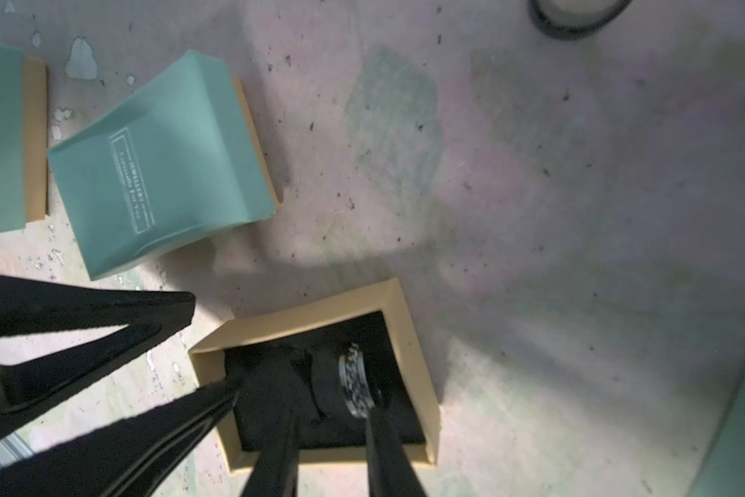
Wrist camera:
Say how far the tool tip is from the tan box located at 410,355.
Answer: ~1.3 inches
